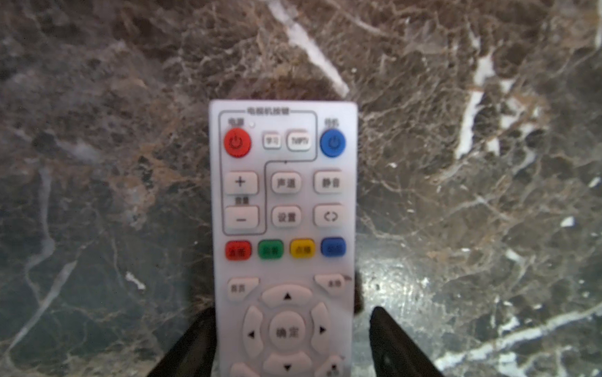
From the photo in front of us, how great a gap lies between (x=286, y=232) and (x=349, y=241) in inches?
0.88

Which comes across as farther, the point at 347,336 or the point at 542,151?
the point at 542,151

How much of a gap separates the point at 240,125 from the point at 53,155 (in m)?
0.073

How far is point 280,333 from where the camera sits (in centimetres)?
8.1

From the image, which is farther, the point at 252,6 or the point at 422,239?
the point at 422,239

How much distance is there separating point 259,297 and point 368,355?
0.214 feet

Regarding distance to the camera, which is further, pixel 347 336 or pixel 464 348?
pixel 464 348

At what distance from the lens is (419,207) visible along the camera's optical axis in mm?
101

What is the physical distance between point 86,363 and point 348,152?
13.2cm

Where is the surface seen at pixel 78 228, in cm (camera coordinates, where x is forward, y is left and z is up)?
(8.5, 8.5, -1.4)

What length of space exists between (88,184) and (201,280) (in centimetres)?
5.4

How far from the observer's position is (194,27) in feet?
0.266

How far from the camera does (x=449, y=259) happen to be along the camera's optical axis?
107 millimetres

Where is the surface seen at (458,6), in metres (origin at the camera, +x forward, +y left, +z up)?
(0.092, -0.061, 0.066)

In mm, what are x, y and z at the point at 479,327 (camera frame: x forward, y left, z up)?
(114, -84, -61)

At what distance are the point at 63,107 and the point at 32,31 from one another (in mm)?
24

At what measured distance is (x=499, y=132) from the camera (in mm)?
101

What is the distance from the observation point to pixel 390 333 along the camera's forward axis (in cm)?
7.6

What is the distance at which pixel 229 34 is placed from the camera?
0.272 feet

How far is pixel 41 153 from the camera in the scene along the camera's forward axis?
0.262 ft

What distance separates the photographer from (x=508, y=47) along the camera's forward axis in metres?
0.097
